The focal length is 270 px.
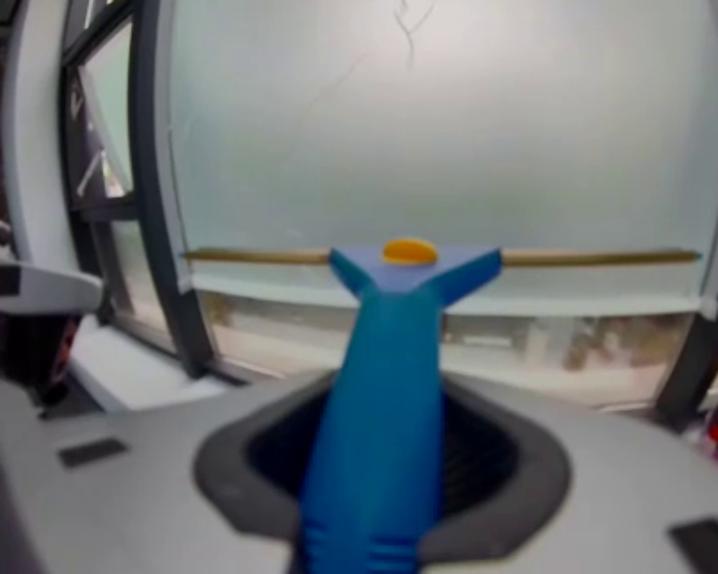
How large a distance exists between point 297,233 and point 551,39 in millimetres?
748

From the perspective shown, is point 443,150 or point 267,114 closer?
point 443,150

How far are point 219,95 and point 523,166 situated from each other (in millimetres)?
816

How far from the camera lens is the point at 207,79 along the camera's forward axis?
59.0 centimetres

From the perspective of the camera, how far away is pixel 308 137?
0.571 m

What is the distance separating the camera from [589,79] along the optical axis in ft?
1.050

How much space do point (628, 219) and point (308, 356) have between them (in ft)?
3.525

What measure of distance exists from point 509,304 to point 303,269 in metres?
0.535

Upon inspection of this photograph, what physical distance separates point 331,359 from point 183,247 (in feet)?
2.196

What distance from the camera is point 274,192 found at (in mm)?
662

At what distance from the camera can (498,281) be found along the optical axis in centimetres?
56.7

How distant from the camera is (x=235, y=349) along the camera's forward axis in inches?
44.60

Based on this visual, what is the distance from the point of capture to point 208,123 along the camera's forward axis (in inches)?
25.44

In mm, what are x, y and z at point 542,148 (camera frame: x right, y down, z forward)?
(372, -270, 418)

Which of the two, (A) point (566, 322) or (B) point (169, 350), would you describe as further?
(B) point (169, 350)

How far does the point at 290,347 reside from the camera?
41.20 inches

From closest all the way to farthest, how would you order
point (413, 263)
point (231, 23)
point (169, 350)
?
point (413, 263) → point (231, 23) → point (169, 350)

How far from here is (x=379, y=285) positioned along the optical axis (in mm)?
99

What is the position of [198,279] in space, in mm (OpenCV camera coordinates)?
(-585, -11, 912)

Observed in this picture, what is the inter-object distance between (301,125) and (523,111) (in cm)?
50.3

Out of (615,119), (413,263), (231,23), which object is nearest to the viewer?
(413,263)

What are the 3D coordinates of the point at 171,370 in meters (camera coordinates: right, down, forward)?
(-0.797, 0.377, 1.038)

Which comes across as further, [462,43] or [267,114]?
[267,114]
